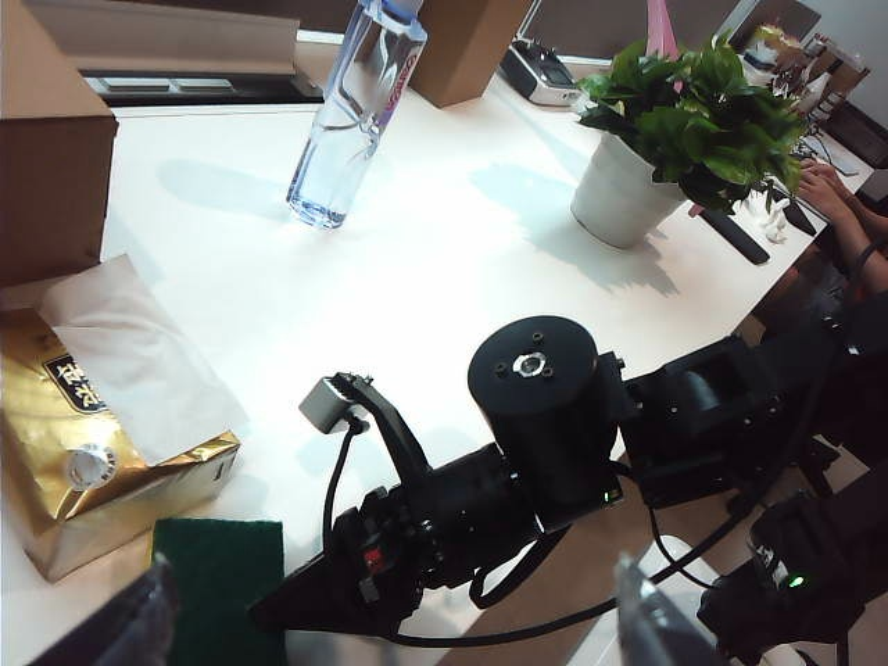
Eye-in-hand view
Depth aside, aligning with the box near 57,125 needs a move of 18.1 centimeters to the left and 2.1 centimeters up.
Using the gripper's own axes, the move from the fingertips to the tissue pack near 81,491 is 17.1 centimeters to the left, 13.3 centimeters down and 16.2 centimeters forward.
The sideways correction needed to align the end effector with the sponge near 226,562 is 11.2 centimeters to the left.
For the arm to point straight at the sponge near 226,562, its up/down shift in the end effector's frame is 18.6 centimeters down.
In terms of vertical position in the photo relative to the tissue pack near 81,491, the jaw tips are further down.
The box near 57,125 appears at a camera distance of 29.8 centimeters.
